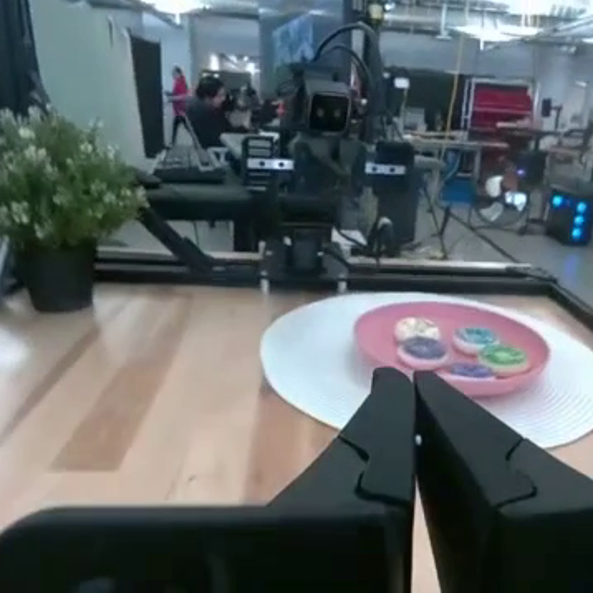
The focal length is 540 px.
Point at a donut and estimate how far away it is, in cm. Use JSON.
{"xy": [421, 351], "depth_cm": 54.2}
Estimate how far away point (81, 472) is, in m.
0.360
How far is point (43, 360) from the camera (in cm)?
50.8
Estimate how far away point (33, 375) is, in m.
0.480
